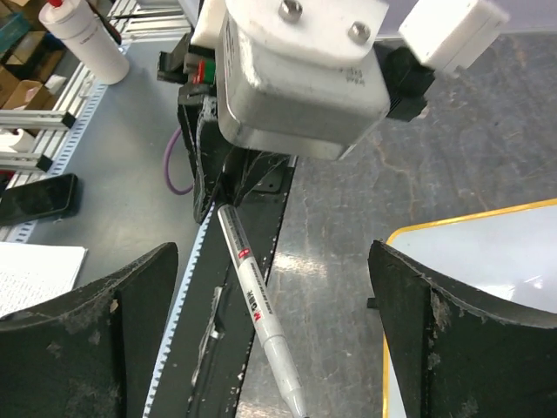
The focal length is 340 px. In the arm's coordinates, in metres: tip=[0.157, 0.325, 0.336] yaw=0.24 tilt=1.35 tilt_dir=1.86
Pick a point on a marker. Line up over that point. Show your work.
Marker: at (257, 313)
Spot straight below the gripper: (329, 334)
Offset right in the picture ≈ -0.009 m
Offset up in the picture ≈ -0.026 m, after correcting for the viewing angle (in raw pixels, the point is above the landing spot)
Picture right, in the arm's axes = (cos(yaw), sin(yaw)) = (cos(0.24), sin(0.24)) = (0.971, 0.238)
Picture up, in the arm's axes = (-sin(yaw), cos(yaw)) = (-0.238, 0.971)
Move = offset right × picture right + offset up × picture up = -0.009 × (0.971, 0.238) + (-0.026) × (-0.238, 0.971) = (-0.003, -0.027) m
New position = tip + move = (0.157, 0.325) + (-0.003, -0.027) = (0.154, 0.298) m
Length of the move = √((-0.003)² + (-0.027)²) = 0.027 m
Lined up already (within 0.02 m)? 0.027 ≥ 0.02, so no
